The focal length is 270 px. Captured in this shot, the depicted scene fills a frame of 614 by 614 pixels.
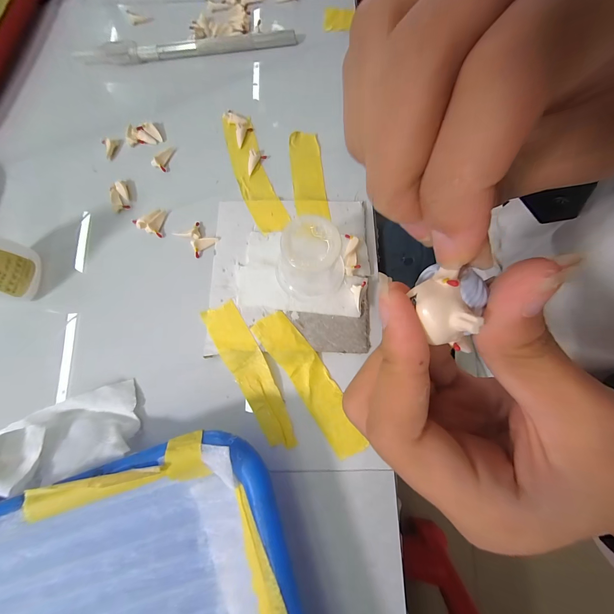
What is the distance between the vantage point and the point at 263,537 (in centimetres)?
11.0

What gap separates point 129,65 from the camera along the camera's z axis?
0.633ft

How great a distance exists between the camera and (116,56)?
0.624ft

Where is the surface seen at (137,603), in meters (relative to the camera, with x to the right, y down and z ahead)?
(-0.078, 0.136, 0.125)

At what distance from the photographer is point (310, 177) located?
174 mm

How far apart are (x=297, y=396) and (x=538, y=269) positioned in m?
0.116

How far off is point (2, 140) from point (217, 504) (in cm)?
27.0

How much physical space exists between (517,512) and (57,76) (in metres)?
0.337

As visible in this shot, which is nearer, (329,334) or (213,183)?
(329,334)

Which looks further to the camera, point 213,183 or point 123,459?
point 213,183

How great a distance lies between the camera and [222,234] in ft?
0.541

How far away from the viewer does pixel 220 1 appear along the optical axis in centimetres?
20.5

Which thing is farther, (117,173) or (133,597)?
(117,173)

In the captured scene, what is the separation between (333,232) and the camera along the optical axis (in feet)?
0.399

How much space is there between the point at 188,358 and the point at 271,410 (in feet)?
0.178

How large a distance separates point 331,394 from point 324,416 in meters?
0.012

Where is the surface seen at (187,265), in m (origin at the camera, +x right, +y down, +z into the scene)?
(-0.072, -0.025, 0.164)

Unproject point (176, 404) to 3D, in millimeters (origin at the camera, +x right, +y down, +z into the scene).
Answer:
(-71, 53, 148)

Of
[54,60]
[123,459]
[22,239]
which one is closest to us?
[123,459]

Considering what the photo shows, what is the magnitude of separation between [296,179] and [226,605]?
0.226m

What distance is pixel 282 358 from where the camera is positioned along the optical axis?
14.7cm

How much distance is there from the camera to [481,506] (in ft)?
0.239

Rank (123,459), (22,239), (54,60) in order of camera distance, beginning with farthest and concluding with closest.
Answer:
(54,60) → (22,239) → (123,459)
